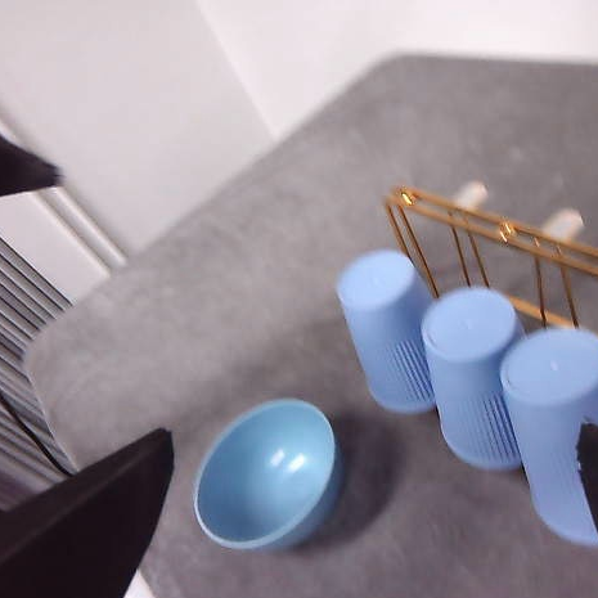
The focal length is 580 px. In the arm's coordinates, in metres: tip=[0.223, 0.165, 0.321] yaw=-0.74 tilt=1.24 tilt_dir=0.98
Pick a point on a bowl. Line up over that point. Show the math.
Bowl: at (269, 472)
Spot straight below the gripper: below the picture
Offset right in the picture: about -0.212 m
Offset up in the picture: about 0.201 m
Picture right, in the arm's axes = (cos(yaw), sin(yaw)) = (cos(-0.74), sin(-0.74)) = (0.738, -0.674)
Picture up, in the arm's axes = (-sin(yaw), cos(yaw)) = (0.674, 0.738)
Move = offset right * picture right + offset up * picture up = -0.212 * (0.738, -0.674) + 0.201 * (0.674, 0.738) = (-0.021, 0.291) m
Target = tip + move = (0.223, 0.165) + (-0.021, 0.291) = (0.202, 0.456) m
Length of the move = sqrt((-0.021)^2 + 0.291^2) = 0.292 m
Already lined up (within 0.02 m)? 0.292 >= 0.02, so no
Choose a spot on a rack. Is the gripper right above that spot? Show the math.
Rack: at (560, 256)
Spot straight below the gripper: below the picture
Offset right in the picture: about 0.058 m
Offset up in the picture: about 0.188 m
Picture right, in the arm's axes = (cos(yaw), sin(yaw)) = (cos(-0.74), sin(-0.74)) = (0.738, -0.674)
Picture up, in the arm's axes = (-sin(yaw), cos(yaw)) = (0.674, 0.738)
Move = offset right * picture right + offset up * picture up = 0.058 * (0.738, -0.674) + 0.188 * (0.674, 0.738) = (0.170, 0.100) m
Target = tip + move = (0.223, 0.165) + (0.170, 0.100) = (0.393, 0.265) m
Length of the move = sqrt(0.170^2 + 0.100^2) = 0.197 m
Lined up (within 0.02 m)? 0.197 >= 0.02, so no
